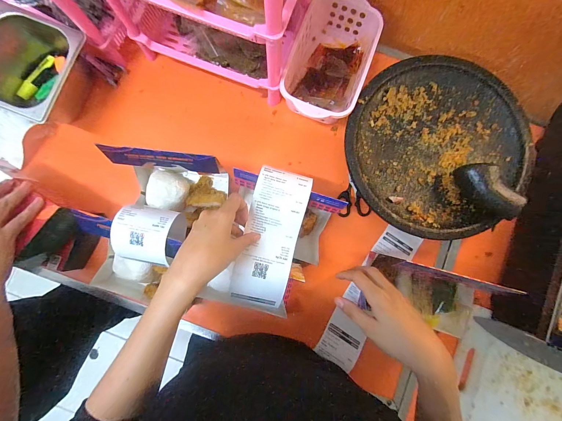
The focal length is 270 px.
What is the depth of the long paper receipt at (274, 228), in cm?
39.7
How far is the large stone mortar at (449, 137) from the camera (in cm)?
54.2
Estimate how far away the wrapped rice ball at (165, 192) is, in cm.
52.3
